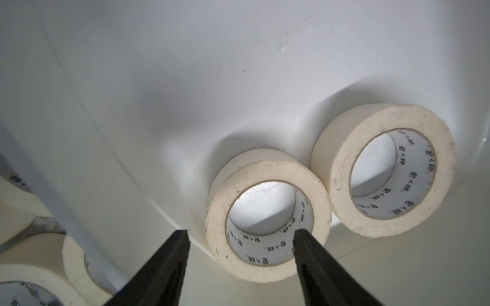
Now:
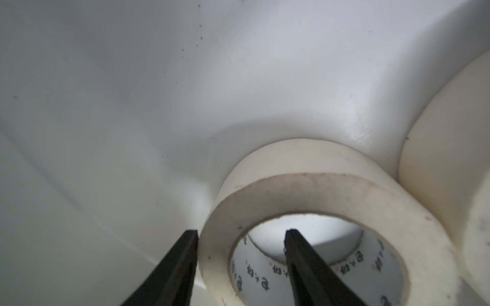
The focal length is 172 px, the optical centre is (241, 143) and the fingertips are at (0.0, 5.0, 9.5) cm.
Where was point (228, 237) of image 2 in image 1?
[229, 199]
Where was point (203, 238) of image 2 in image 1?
[214, 200]
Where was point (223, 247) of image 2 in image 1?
[226, 203]
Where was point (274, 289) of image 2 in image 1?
[245, 245]
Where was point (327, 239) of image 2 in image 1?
[276, 211]
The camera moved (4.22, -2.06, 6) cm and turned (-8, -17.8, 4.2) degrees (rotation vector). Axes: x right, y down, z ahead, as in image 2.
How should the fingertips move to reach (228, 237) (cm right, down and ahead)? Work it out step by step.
Same point in image 1: (229, 199)
Lens distortion: small
With the camera's turn undone = (229, 199) rotated by (8, 17.8, -4.2) degrees = (286, 173)
Disparity in y = 173 - 237 = -64 px
Pixels from centre = 173 - 143 = 30 px
Depth = (focal length * move down - pixels from centre * move ahead) / disparity = (172 * (-2.06) - 30 * 6) / (-64) = (-354.32 - 180) / (-64) = -534.32 / (-64) = 8.3 cm
Right of the camera ~ -0.6 cm
Down from the camera ~ 4.3 cm
Offset = (right, down, depth) - fingertips = (-0.6, 4.3, 8.3) - (0.0, 5.0, 9.5) = (-0.6, -0.7, -1.2) cm
Is that point where the fingertips would close? maybe
